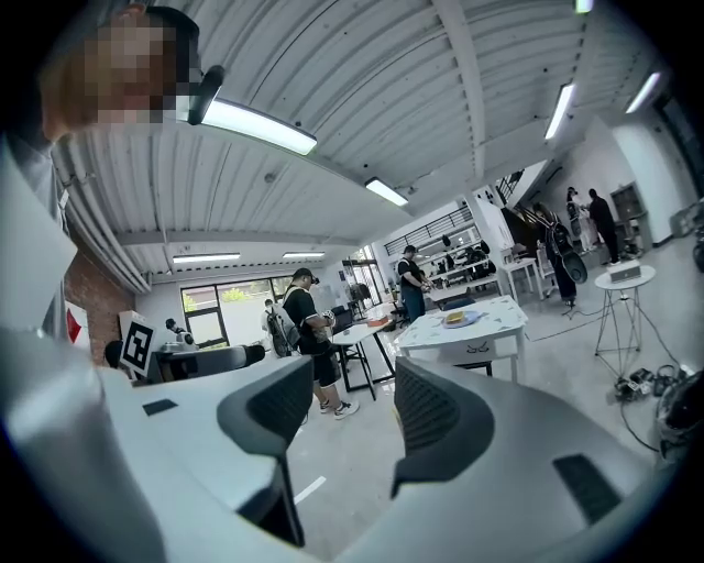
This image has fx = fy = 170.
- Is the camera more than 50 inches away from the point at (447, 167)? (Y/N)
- Y
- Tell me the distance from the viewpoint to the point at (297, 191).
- The depth is 224.7 centimetres.
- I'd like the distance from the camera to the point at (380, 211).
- Estimated at 365.6 centimetres.
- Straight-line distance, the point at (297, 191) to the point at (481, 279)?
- I'd say 402.6 centimetres.
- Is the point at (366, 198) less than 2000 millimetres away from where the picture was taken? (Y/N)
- N
